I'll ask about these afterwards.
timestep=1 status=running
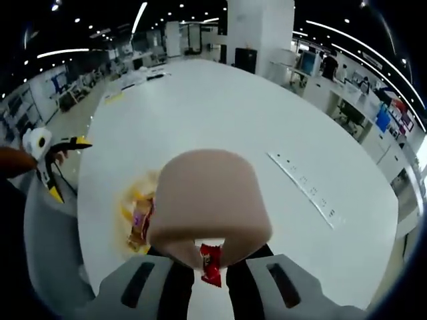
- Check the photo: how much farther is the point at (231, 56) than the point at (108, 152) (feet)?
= 6.9
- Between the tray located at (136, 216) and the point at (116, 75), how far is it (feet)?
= 19.3
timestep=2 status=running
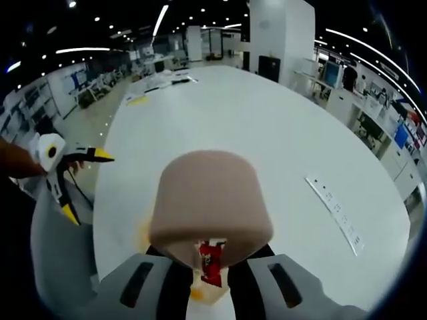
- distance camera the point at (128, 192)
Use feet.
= 1.1
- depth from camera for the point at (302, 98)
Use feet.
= 2.5
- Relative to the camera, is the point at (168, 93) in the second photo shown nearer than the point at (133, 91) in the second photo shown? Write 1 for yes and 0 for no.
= 1
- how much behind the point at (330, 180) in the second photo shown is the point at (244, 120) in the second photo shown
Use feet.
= 0.7
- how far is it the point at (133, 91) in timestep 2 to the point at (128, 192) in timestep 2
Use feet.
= 3.3
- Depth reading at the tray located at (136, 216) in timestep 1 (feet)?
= 0.7
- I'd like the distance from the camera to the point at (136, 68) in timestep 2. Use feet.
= 14.0
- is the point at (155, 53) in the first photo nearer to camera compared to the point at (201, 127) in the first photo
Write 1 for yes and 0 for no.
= 0
